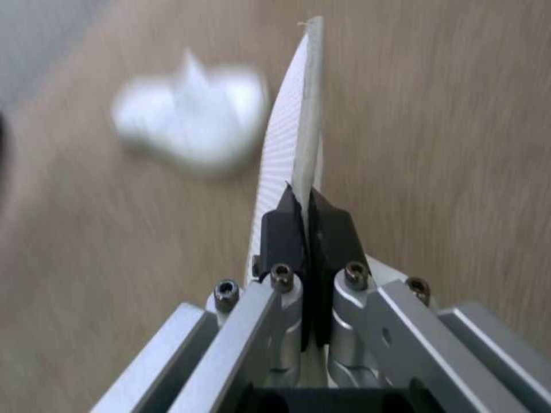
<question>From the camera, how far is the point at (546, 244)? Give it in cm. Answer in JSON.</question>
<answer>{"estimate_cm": 15}</answer>
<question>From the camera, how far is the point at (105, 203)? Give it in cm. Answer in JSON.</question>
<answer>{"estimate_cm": 30}</answer>
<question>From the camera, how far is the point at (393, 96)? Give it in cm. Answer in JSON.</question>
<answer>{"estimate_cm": 22}</answer>
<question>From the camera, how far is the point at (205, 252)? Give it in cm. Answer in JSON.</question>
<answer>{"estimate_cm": 23}</answer>
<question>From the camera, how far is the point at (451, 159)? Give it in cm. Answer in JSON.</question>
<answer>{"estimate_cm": 18}</answer>
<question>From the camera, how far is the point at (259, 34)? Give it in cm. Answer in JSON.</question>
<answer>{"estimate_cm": 30}</answer>
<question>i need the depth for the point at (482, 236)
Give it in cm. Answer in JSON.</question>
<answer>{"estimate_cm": 16}</answer>
